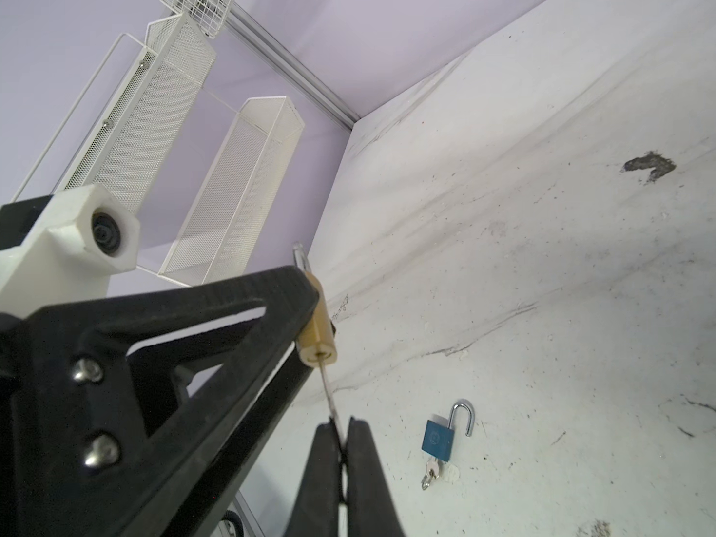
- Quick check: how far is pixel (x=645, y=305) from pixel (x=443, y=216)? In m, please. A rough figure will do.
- 0.22 m
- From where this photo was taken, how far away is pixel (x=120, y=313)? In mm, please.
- 92 mm
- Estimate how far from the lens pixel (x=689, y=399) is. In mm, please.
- 205 mm
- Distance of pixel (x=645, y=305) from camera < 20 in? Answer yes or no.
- yes
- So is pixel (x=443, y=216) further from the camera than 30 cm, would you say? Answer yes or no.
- yes
